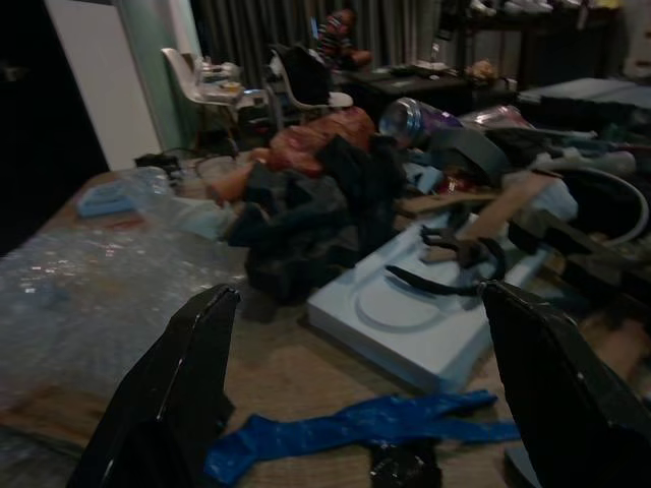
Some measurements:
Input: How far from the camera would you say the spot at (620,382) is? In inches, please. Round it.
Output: 3 in
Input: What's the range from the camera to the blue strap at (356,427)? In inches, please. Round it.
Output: 8 in
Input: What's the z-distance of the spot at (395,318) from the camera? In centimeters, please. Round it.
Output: 26 cm
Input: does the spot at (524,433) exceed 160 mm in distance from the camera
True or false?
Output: false
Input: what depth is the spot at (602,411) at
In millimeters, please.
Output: 65 mm
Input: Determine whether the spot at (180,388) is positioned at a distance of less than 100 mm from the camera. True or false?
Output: true
